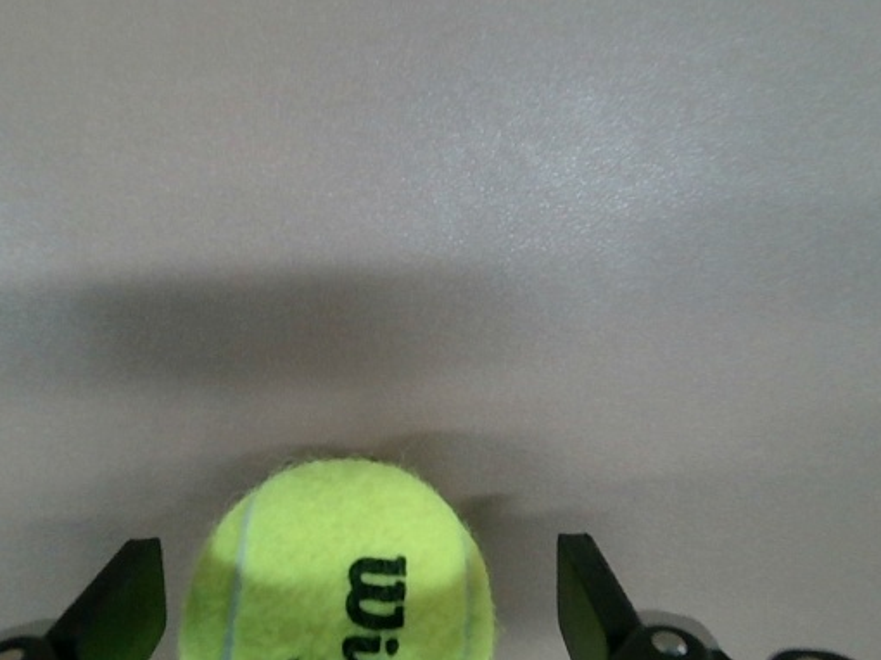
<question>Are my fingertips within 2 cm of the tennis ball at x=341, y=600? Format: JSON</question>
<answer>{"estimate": false}</answer>
